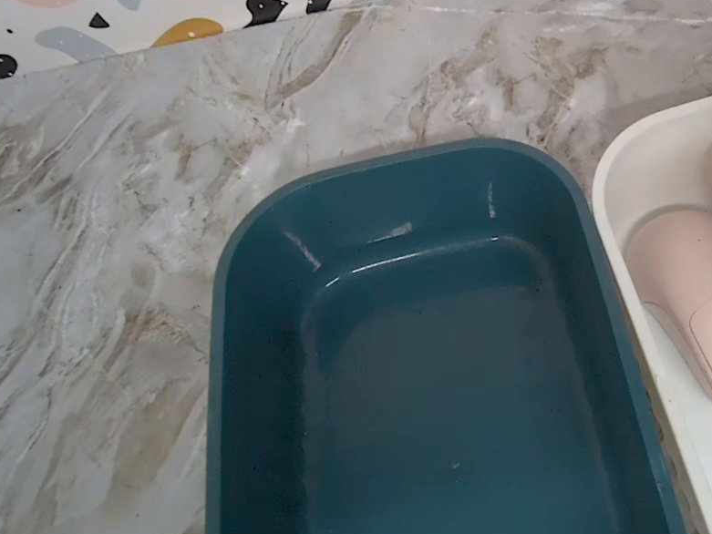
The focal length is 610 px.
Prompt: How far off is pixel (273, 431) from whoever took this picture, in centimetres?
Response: 28.7 centimetres.

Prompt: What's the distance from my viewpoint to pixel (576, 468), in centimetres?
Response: 25.9 centimetres.

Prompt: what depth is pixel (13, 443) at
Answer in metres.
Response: 0.362 metres.

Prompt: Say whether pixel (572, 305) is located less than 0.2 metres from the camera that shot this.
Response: No.

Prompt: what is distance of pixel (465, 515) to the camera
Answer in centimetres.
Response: 26.7 centimetres.

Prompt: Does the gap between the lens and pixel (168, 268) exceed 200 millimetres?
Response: Yes.

